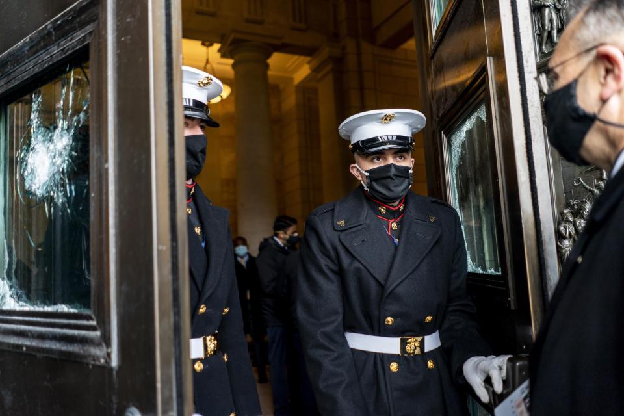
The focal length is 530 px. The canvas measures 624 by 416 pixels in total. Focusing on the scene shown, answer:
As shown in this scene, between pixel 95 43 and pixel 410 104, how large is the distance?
10.2 metres

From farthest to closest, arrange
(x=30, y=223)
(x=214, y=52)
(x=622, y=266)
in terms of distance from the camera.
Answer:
(x=214, y=52) → (x=30, y=223) → (x=622, y=266)

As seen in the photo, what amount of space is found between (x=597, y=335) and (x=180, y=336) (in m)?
0.81

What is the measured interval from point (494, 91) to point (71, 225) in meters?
1.43

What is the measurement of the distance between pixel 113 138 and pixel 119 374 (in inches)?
20.0

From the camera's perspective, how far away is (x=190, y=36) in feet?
31.0

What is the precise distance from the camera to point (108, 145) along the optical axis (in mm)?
1174

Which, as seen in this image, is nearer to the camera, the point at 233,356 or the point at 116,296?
the point at 116,296

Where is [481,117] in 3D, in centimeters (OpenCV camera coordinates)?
(71, -38, 223)

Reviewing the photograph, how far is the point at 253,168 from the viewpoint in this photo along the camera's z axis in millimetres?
10078

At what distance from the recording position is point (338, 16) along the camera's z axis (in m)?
10.6

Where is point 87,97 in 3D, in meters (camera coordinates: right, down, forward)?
(-0.56, -0.27, 1.32)

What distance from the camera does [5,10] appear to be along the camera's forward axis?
1665 mm

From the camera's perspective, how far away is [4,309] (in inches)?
63.3

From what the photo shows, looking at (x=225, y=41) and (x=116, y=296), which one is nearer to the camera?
(x=116, y=296)

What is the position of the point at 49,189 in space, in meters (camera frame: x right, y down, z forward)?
(-0.73, -0.05, 1.49)

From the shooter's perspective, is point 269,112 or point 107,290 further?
point 269,112

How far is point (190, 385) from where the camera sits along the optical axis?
3.52ft

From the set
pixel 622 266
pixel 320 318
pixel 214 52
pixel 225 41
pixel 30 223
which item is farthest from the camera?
pixel 214 52

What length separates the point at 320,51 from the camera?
34.6 ft

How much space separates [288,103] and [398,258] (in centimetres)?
1212

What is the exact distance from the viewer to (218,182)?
1366 cm

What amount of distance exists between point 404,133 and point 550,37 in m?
0.82
